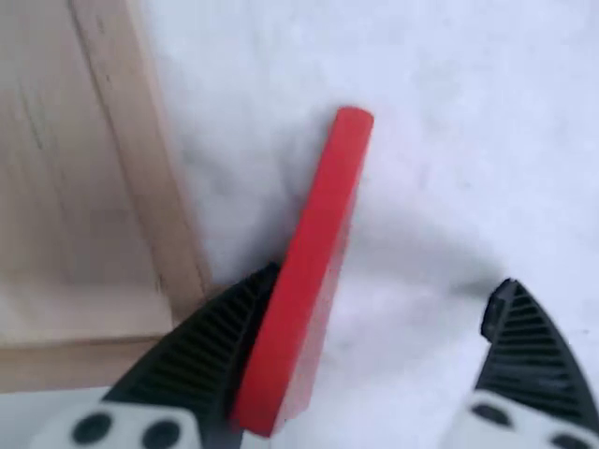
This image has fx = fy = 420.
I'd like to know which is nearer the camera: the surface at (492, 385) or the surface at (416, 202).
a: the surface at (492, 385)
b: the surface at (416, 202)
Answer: a
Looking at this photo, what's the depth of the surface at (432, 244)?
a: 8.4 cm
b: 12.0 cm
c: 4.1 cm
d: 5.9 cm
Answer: b
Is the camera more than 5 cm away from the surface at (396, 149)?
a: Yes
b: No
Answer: a
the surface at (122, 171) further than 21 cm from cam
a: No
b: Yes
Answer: a
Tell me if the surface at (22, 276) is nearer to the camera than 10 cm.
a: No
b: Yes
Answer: a
